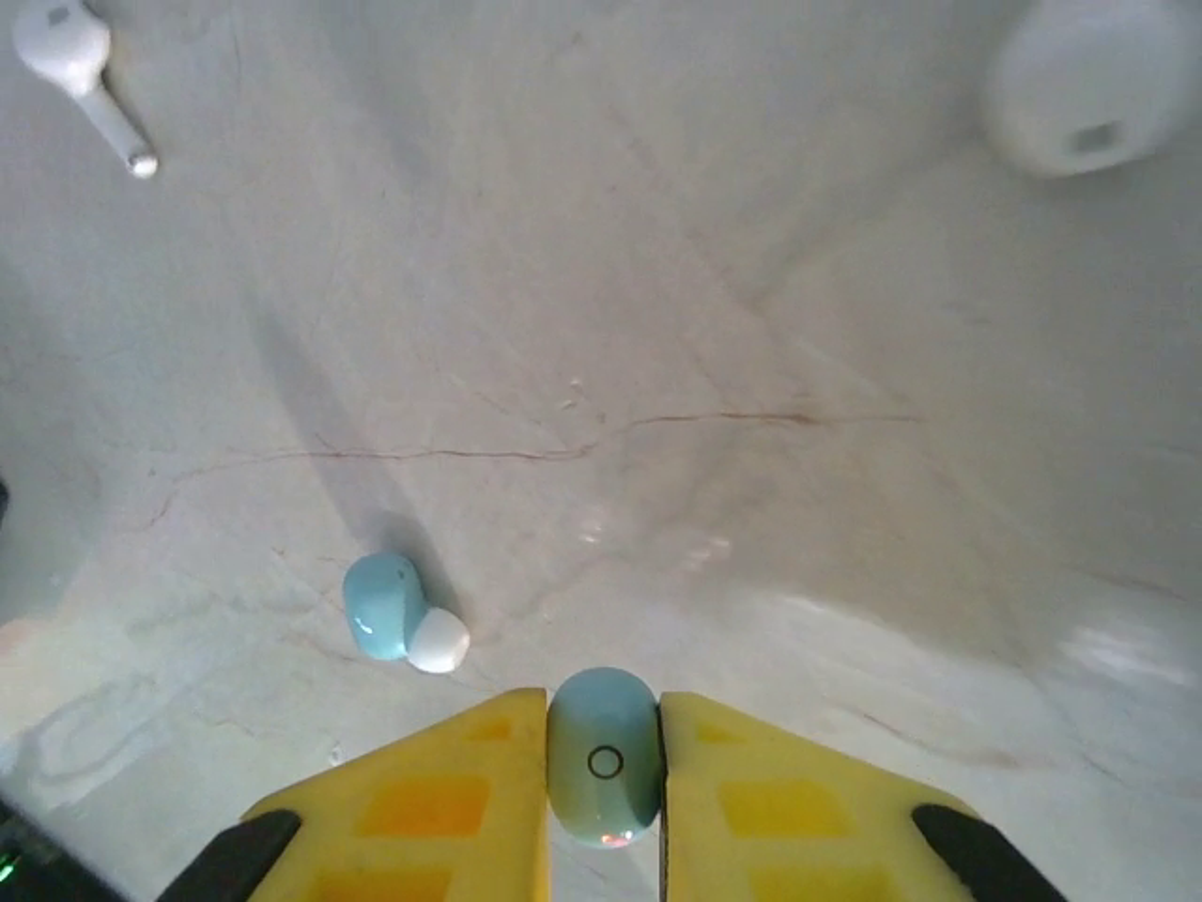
**Check the length of the pale blue round plastic earbud at (382, 587). A rough figure will do.**
21 mm

**narrower than 30 mm, the pale blue round plastic earbud at (382, 587)?**
yes

**Could you estimate how far the white stemmed earbud at (61, 38) is from the camera? A rough figure will do.**
137 mm

